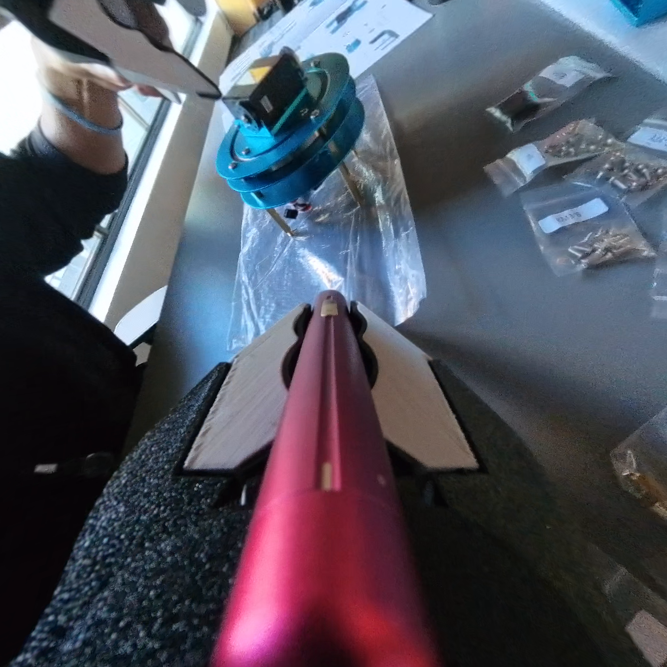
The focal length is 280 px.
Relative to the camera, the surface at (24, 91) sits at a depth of 162.9 cm.
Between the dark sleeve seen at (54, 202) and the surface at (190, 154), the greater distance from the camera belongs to the surface at (190, 154).
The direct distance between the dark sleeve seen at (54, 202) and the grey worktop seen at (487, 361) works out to 50.1 cm.
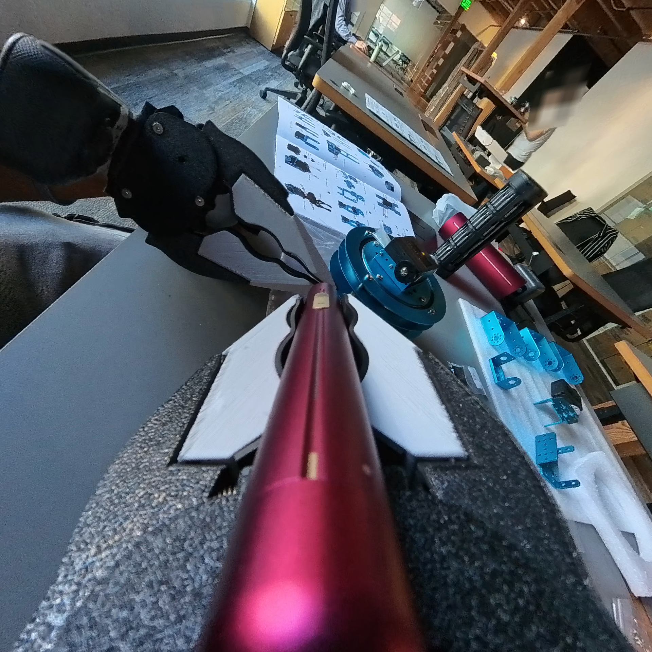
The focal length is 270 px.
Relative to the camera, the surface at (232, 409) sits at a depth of 7.4 cm.
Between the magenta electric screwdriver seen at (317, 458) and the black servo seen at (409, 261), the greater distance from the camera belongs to the black servo.
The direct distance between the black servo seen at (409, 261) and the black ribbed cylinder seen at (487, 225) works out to 28.6 cm.
